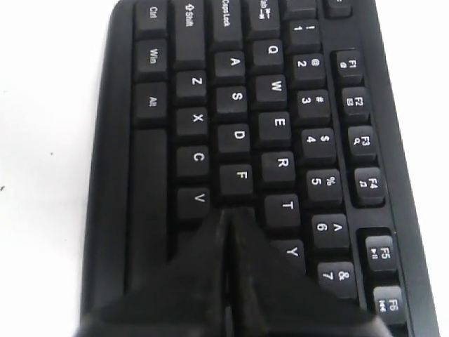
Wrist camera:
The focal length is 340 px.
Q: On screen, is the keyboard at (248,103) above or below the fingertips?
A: Above
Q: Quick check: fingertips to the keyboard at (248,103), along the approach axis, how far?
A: Approximately 6.2 cm
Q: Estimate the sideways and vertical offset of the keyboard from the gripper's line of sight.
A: 1.1 cm to the right, 3.9 cm up
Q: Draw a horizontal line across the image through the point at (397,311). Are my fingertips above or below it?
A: Above
